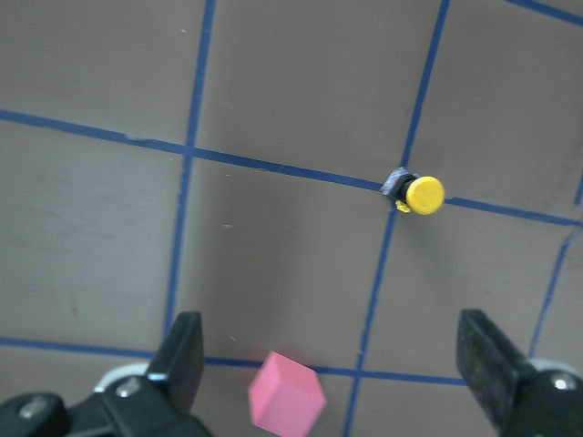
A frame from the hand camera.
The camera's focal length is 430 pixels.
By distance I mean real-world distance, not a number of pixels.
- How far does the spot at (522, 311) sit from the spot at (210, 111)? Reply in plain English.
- Measured point to point, the spot at (210, 111) and the spot at (522, 311) are 46.9 cm apart.
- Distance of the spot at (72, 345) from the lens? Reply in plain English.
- The spot at (72, 345) is at a depth of 47.4 cm.
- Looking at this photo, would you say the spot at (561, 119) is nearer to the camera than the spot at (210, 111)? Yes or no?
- No.
